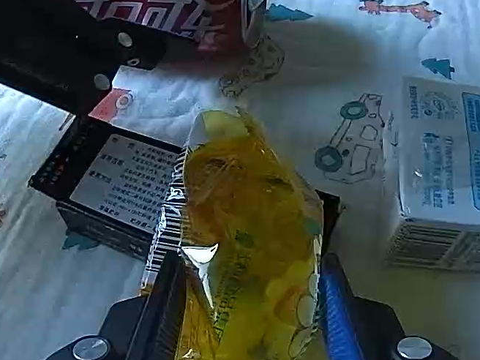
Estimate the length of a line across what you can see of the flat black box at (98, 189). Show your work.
Real size ≈ 4.9 cm
Edge pixels: (83, 236), (120, 128)
Size in pixels = √((120 - 83)² + (236 - 128)²) = 114 px
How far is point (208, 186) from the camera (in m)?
0.117
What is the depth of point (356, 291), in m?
0.159
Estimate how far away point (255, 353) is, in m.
0.106
